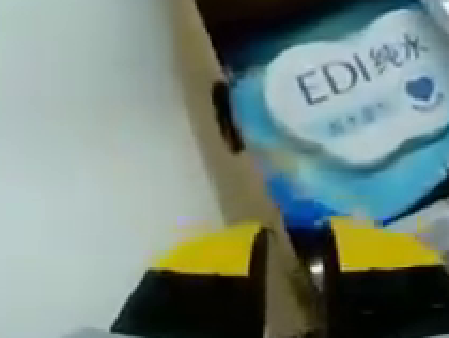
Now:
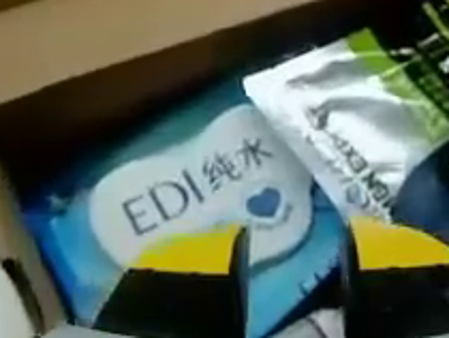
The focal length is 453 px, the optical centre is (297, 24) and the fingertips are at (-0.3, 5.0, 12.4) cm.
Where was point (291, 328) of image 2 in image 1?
[433, 207]
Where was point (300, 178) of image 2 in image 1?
out of view
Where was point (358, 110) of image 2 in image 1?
out of view
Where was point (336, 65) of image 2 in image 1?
out of view
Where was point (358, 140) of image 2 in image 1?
out of view
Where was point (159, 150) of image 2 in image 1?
[330, 37]
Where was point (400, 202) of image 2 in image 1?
out of view
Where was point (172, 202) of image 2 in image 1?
[342, 78]
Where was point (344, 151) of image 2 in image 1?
out of view
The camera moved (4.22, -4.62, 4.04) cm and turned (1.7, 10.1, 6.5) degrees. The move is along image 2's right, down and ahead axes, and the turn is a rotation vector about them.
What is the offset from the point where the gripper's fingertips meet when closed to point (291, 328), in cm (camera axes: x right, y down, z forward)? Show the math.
Match in image 1: (433, 207)
Lens distortion: too large to triangulate
Estimated depth ~ 16.8 cm
Right of the camera ~ -0.2 cm
Down from the camera ~ 13.5 cm
Offset = (right, down, depth) - fingertips = (-0.2, 13.5, 16.8) - (-0.3, 5.0, 12.4) = (0.1, 8.5, 4.4) cm
Between the fingers? no
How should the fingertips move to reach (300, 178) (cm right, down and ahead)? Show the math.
Match in image 1: out of view, so can't triangulate
Estimated depth ~ 20.7 cm
Right of the camera ~ 0.1 cm
Down from the camera ~ 7.3 cm
Offset = (right, down, depth) - fingertips = (0.1, 7.3, 20.7) - (-0.3, 5.0, 12.4) = (0.4, 2.3, 8.3) cm
Between the fingers? no
